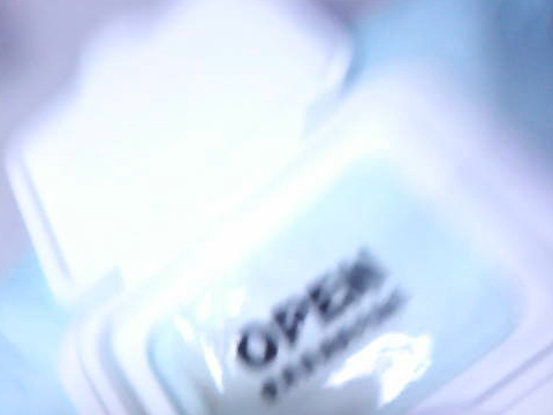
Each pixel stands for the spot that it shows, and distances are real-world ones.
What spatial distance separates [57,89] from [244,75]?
93 millimetres

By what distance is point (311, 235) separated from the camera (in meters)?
0.131

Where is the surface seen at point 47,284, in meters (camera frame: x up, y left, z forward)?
(-0.021, 0.063, 0.141)

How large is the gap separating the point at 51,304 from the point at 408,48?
11.8 centimetres

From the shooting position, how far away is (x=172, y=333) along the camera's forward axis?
0.130 m

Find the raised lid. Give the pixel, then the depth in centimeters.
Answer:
[184,119], 14.7 centimeters

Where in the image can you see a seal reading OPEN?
[322,308]

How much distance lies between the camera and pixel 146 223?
5.53 inches

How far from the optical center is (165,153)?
0.478 ft

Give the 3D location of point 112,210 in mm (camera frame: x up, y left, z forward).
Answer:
(-1, 46, 145)

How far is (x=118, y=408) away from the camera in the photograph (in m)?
0.127

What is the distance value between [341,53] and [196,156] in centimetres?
4.7

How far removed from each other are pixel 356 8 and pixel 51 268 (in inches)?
5.40

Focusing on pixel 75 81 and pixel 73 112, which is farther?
pixel 75 81

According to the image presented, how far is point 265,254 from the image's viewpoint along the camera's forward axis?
131 mm

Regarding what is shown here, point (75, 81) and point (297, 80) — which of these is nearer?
point (297, 80)

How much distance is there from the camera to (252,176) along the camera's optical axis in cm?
13.7

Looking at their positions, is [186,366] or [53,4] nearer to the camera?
[186,366]

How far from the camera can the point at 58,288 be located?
0.139 metres
